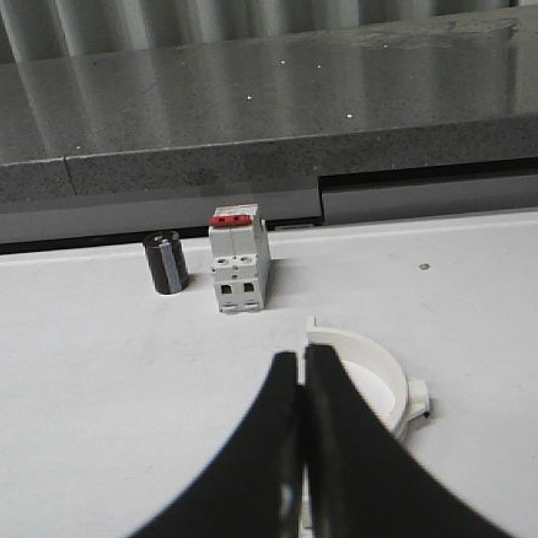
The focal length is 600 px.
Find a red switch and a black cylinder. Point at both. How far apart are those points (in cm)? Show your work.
Red switch: at (238, 264), depth ≈ 45.7 cm
Black cylinder: at (165, 264), depth ≈ 49.9 cm
Offset in the image plane ≈ 6.5 cm
Depth offset = 49.9 - 45.7 = 4.2 cm
Distance = √(offset in the image plane² + depth offset²) = √(6.5² + 4.2²) = 7.7 cm
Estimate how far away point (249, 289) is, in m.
0.464
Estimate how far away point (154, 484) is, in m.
0.333
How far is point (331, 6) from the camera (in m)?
1.052
